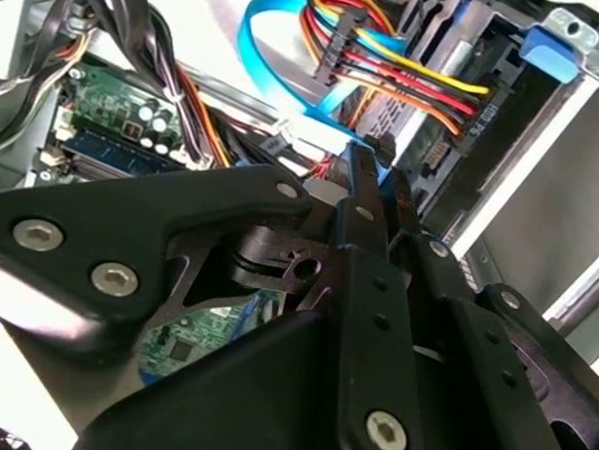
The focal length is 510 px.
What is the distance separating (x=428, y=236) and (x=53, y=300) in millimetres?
90

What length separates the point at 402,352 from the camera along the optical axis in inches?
3.07

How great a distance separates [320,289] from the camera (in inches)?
3.91

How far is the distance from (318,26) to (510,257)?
16.0cm

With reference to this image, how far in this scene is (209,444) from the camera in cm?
6.1

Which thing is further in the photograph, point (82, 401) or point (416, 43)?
point (416, 43)

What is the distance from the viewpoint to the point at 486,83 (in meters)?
0.15

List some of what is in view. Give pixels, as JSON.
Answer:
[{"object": "coloured power cable", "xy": [372, 61]}, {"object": "blue data cable", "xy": [252, 49]}]

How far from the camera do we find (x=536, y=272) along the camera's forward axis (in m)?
0.23

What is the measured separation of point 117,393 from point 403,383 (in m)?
0.04

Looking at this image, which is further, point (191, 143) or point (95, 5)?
point (191, 143)

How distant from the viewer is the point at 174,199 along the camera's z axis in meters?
0.09

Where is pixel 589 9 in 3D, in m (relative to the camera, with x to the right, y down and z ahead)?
(0.082, -0.061, 0.138)

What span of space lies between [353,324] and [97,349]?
0.118 ft

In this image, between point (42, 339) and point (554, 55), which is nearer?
point (42, 339)

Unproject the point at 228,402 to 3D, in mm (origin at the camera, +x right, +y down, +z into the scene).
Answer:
(-9, 23, 67)

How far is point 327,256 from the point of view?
10.8 cm

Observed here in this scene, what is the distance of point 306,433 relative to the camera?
6.8cm
